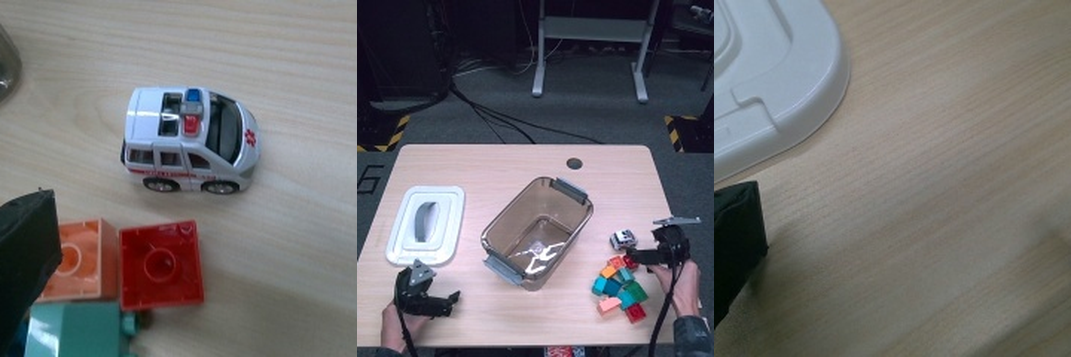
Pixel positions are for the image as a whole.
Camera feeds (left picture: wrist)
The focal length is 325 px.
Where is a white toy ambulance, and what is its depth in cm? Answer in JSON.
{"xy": [189, 140], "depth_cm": 12.8}
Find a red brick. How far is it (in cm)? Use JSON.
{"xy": [161, 264], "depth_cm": 13.1}
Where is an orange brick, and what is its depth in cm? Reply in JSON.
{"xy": [77, 261], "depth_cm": 13.1}
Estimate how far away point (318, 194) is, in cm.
15.2
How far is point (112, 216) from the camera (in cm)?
16.0
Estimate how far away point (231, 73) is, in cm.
18.4
